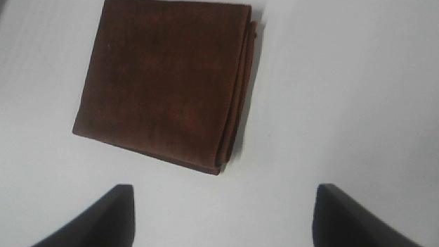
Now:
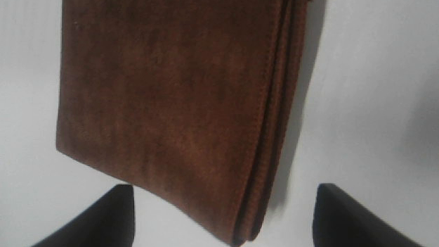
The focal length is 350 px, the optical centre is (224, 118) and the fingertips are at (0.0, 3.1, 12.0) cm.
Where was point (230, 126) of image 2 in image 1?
[212, 101]
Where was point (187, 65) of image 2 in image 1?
[187, 68]
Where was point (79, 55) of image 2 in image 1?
[108, 65]
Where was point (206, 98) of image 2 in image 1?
[198, 86]
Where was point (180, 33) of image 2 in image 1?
[184, 50]
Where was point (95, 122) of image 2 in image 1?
[114, 108]
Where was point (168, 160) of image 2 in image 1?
[170, 126]
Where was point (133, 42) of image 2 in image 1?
[150, 56]
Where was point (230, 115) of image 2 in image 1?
[213, 94]
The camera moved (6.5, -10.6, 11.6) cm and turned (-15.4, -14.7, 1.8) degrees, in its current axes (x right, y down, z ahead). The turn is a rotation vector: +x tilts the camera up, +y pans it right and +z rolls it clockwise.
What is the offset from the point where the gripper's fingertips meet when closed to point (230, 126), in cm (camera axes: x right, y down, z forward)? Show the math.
Same point in image 1: (212, 101)
Lens distortion: small
Corrected for the turn = (212, 101) rotated by (15.4, 14.7, -1.8) degrees = (303, 0)
Disparity in y = 0 - 126 = -126 px
Pixels from centre = 0 - 118 = -118 px
Depth = (focal length · move down - pixels from centre · move ahead) / disparity = (350 · (-10.6) - (-118) · 11.6) / (-126) = (-3710 - (-1368.8)) / (-126) = -2341.2 / (-126) = 18.6 cm
Right of the camera = (x - centre x) · depth / focal length = (230 - 224) · 18.6 / 350 = 0.3 cm
Down from the camera = (y - centre y) · depth / focal length = (126 - 118) · 18.6 / 350 = 0.4 cm
From the fingertips = (right, down, depth) - fingertips = (0.3, 0.4, 18.6) - (0.0, 3.1, 12.0) = (0.3, -2.7, 6.6) cm
Is that point where the fingertips would close? no
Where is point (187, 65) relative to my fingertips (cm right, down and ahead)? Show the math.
Same point in image 1: (187, 68)
Lens distortion: small
Corrected for the turn = (187, 68) rotated by (15.4, 14.7, -1.8) degrees = (275, -36)
Disparity in y = -36 - 65 = -101 px
Pixels from centre = -36 - 118 = -154 px
Depth = (focal length · move down - pixels from centre · move ahead) / disparity = (350 · (-10.6) - (-154) · 11.6) / (-101) = (-3710 - (-1786.4)) / (-101) = -1923.6 / (-101) = 19.0 cm
Right of the camera = (x - centre x) · depth / focal length = (187 - 224) · 19.0 / 350 = -2.0 cm
Down from the camera = (y - centre y) · depth / focal length = (65 - 118) · 19.0 / 350 = -2.9 cm
From the fingertips = (right, down, depth) - fingertips = (-2.0, -2.9, 19.0) - (0.0, 3.1, 12.0) = (-2.0, -6.0, 7.0) cm
Is that point where the fingertips would close? no
